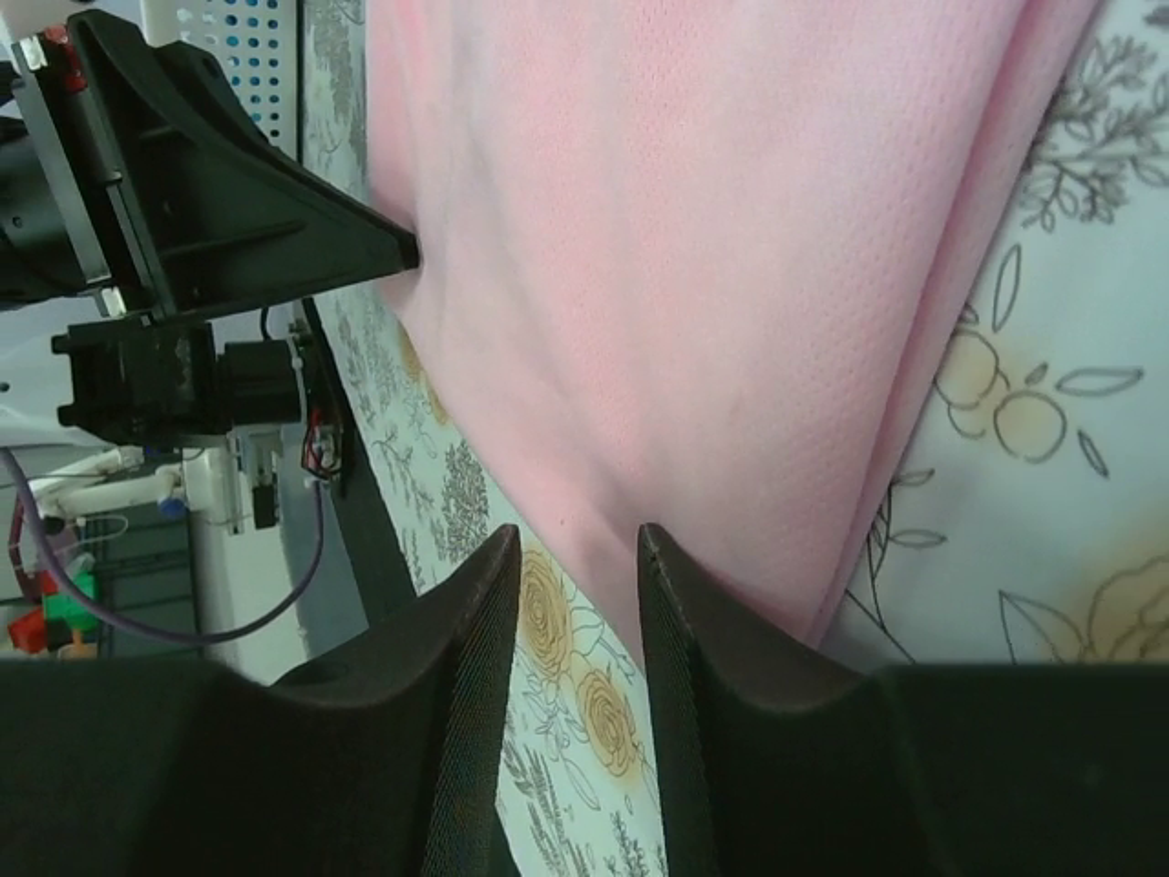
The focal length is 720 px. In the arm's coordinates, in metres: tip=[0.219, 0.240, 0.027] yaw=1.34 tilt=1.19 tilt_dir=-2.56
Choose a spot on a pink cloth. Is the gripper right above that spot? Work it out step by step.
Pink cloth: at (704, 220)
Spot straight below the gripper: (621, 531)
Offset right in the image ≈ 0.031 m
Offset up in the image ≈ 0.062 m
Image right, in the arm's axes = (cos(yaw), sin(yaw)) = (cos(1.34), sin(1.34)) = (0.229, 0.973)
Image up, in the arm's axes = (-sin(yaw), cos(yaw)) = (-0.973, 0.229)
Move = offset right * image right + offset up * image up = 0.031 * (0.229, 0.973) + 0.062 * (-0.973, 0.229) = (-0.053, 0.044) m
New position = tip + move = (0.219, 0.240) + (-0.053, 0.044) = (0.166, 0.284) m
Distance to move = sqrt((-0.053)^2 + 0.044^2) = 0.069 m
Lined up (within 0.02 m)? 0.069 >= 0.02, so no
